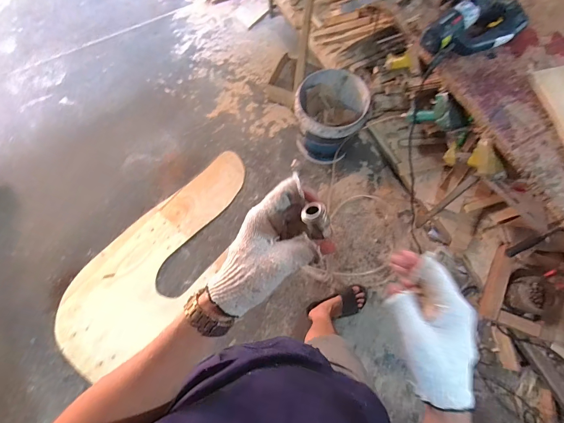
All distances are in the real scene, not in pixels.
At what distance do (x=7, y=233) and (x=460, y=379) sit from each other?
65.40 inches

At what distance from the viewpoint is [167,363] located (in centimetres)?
34.1

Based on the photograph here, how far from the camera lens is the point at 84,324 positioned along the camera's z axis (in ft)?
4.24

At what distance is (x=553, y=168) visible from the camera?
0.72 meters

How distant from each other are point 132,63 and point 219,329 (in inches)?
64.81

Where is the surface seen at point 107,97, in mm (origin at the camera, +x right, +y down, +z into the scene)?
(-815, -529, 1547)

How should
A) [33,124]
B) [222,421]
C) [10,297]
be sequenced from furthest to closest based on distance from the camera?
[33,124]
[10,297]
[222,421]

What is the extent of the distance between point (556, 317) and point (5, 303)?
1.98 m

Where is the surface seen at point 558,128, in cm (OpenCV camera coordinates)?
(62.6, -18.9, 75.2)

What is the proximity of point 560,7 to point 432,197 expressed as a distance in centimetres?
65.7

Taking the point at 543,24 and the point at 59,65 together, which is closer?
the point at 543,24

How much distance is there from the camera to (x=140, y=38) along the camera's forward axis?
1.65 metres

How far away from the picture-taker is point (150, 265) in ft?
4.49

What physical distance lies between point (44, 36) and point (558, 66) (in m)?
2.02

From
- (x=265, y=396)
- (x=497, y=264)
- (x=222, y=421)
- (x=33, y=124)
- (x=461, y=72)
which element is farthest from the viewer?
(x=33, y=124)

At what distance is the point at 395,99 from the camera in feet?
4.28

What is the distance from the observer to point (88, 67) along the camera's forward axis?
158.5 cm

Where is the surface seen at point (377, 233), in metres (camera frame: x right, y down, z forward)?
(0.400, 0.091, 1.391)

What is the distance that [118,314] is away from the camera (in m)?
1.32

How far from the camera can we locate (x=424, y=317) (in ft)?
1.12

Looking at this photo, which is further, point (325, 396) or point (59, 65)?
point (59, 65)

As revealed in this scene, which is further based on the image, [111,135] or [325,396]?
[111,135]

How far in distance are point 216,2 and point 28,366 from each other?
1843 mm
